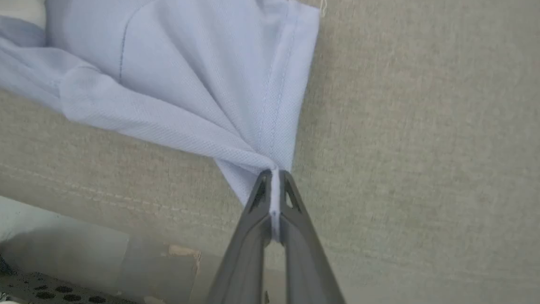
Depth estimate for pixel x=38, y=121, please. Tell me briefly.
14.8 centimeters or so.

Depth reading at pixel x=415, y=254? Tell me briefly.
Approximately 14.0 centimeters.

How far do you reckon pixel x=38, y=121 is from pixel x=66, y=35? Tell me briefly.
Close to 5.9 centimeters.

Pixel x=192, y=226 is how far from the camera? Tell me briefly.
14.4 centimeters or so.

